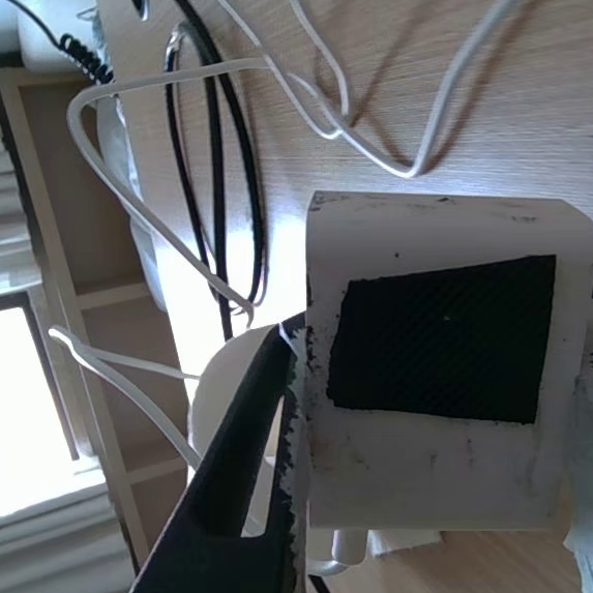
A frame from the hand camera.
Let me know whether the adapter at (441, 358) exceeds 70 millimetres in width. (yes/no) No.
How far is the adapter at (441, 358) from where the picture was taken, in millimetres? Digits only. 112
